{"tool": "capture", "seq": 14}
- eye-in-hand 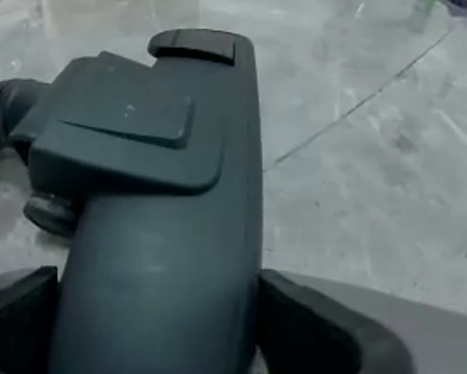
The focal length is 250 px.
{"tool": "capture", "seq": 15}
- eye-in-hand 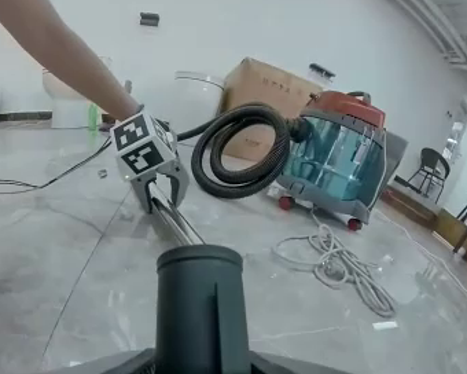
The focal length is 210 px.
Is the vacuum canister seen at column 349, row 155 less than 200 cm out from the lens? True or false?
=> True
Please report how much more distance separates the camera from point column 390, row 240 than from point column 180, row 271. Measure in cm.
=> 75.5 cm
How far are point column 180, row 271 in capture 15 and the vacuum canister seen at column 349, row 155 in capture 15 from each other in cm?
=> 71.0 cm
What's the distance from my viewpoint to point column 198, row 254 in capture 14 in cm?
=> 7.9 cm
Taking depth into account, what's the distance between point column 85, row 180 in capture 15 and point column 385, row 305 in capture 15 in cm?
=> 76.7 cm
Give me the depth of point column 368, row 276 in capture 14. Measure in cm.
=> 12.6 cm
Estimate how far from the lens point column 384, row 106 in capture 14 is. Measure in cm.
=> 21.2 cm
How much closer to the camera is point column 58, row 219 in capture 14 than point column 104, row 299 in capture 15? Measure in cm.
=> 9.5 cm
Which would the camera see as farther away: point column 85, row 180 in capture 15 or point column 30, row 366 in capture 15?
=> Point column 85, row 180 in capture 15
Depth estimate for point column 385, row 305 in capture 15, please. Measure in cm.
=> 32.4 cm
